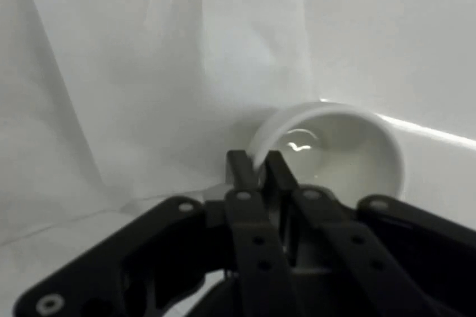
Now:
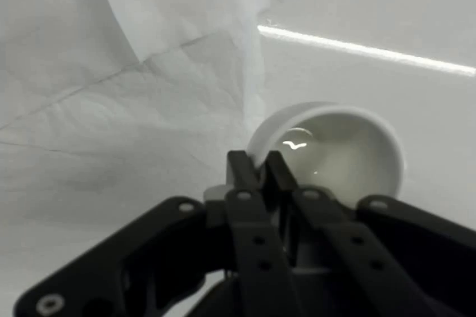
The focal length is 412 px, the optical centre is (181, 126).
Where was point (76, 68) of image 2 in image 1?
[53, 199]
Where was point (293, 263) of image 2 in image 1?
on the gripper
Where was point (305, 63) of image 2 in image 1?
hidden
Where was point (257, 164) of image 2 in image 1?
on the gripper
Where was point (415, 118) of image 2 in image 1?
hidden
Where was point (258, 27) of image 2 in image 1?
hidden
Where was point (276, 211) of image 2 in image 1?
on the gripper
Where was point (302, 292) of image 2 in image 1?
on the gripper
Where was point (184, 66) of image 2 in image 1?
hidden
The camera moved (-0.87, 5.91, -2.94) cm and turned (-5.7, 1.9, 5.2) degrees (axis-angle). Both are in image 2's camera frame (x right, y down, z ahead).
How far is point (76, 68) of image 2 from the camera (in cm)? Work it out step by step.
Same point in image 1: (53, 199)
Lens distortion: small
Corrected for the turn = (53, 199) rotated by (5.7, -1.9, -5.2) degrees = (45, 170)
Disparity in y = 170 − 68 = 102 px
Pixels from centre = 170 − 126 = 44 px
Depth = (focal length × move down − pixels from centre × move ahead) ÷ disparity = (412 × 5.91 − 44 × (-2.94)) ÷ 102 = (2434.92 − (-129.36)) ÷ 102 = 2564.28 ÷ 102 = 25.1 cm
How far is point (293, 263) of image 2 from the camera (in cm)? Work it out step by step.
Same point in image 1: it moves with the camera, so can't triangulate
Estimated depth ≈ 12.8 cm
